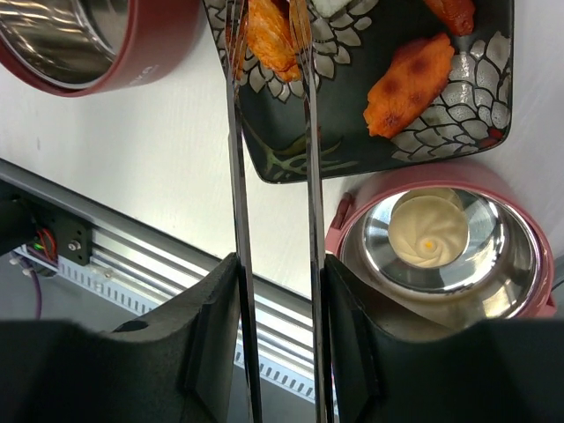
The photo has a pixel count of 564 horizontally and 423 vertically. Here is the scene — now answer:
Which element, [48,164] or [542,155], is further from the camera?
[48,164]

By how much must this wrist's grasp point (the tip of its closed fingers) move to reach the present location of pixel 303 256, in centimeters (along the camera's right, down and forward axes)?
(2.0, 2.1, 19.7)

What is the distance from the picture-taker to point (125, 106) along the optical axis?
13.23 inches

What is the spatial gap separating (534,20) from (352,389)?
0.255 m

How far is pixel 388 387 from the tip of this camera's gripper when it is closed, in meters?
0.092

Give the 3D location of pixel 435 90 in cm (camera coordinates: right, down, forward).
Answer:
(10.0, -8.3, 22.9)

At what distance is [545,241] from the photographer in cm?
20.8

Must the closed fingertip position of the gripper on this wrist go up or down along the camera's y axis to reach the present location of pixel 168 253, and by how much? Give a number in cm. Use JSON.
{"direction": "down", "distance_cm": 2.5}

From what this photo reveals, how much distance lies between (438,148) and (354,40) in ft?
0.321

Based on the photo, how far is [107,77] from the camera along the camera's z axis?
0.221 meters

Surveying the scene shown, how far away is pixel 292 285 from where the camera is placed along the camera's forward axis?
36.7 cm

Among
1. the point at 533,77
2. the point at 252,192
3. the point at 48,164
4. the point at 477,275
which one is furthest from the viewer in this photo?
the point at 48,164

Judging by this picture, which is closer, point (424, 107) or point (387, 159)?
point (424, 107)

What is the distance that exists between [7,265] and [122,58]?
0.476 meters

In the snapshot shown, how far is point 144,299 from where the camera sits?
0.449m

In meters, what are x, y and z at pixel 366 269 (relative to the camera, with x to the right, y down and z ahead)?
(0.072, 0.048, 0.307)

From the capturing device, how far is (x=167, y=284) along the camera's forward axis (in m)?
0.426

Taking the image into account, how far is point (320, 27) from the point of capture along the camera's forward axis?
24.8cm

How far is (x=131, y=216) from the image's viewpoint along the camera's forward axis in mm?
396

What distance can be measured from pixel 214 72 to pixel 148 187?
0.483ft

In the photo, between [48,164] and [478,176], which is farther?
[48,164]

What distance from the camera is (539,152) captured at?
24.6 centimetres

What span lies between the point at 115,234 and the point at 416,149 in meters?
0.354

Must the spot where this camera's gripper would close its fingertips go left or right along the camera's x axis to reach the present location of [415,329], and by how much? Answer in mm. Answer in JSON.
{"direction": "right", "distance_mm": 28}

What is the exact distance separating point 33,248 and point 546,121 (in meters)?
0.602

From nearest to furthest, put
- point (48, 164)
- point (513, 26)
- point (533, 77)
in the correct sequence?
1. point (513, 26)
2. point (533, 77)
3. point (48, 164)

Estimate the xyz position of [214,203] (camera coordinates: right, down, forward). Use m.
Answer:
(-0.072, -0.012, 0.353)
